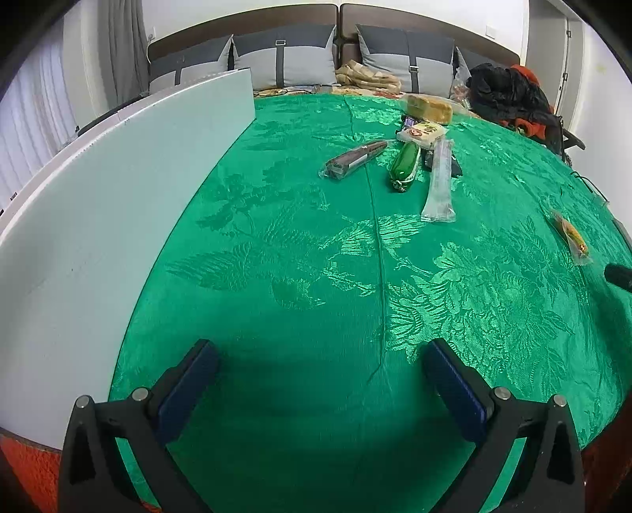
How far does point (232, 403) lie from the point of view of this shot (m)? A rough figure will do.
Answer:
0.10 m
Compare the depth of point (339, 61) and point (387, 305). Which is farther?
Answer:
point (339, 61)
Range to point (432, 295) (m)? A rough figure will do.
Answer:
0.13 m
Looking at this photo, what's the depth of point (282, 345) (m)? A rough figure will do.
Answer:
0.12 m
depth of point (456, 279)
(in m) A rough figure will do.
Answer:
0.14 m
